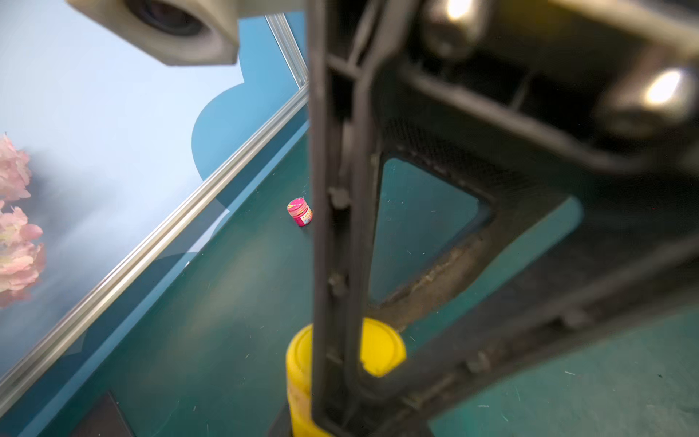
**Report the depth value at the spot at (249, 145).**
Approximately 55.0 centimetres.

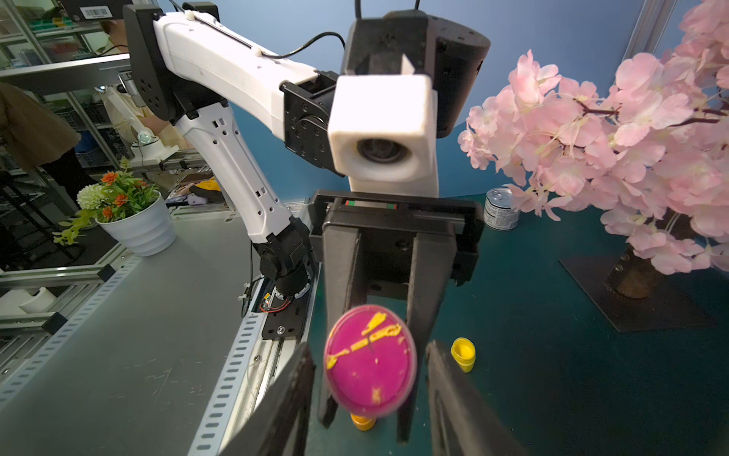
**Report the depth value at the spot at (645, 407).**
Approximately 31.8 centimetres.

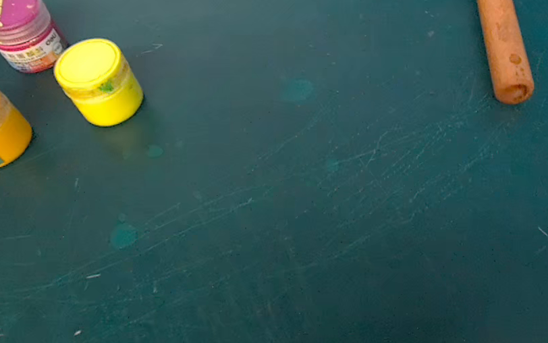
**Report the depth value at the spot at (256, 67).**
Approximately 29.9 centimetres.

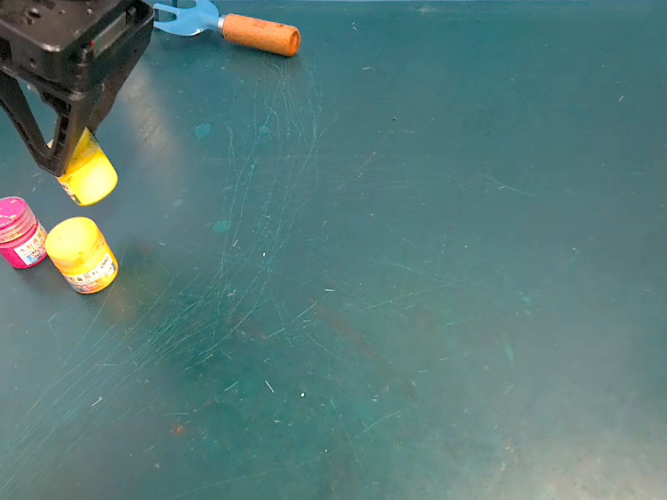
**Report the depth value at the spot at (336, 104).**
Approximately 37.1 centimetres.

